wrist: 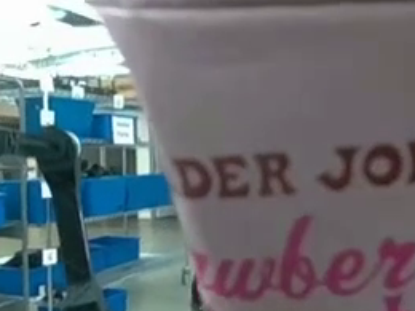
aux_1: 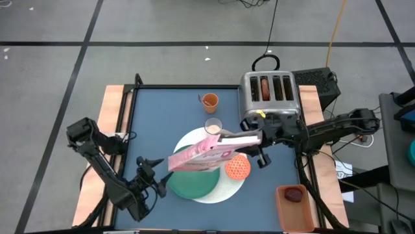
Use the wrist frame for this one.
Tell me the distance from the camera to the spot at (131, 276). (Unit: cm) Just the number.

459

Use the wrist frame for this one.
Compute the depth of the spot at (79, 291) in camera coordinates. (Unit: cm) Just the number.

76

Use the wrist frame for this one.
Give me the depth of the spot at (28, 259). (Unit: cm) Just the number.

381

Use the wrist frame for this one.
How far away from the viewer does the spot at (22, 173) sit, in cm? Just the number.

384

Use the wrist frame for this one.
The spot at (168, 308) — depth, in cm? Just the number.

406

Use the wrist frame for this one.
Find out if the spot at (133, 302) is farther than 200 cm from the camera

Yep.

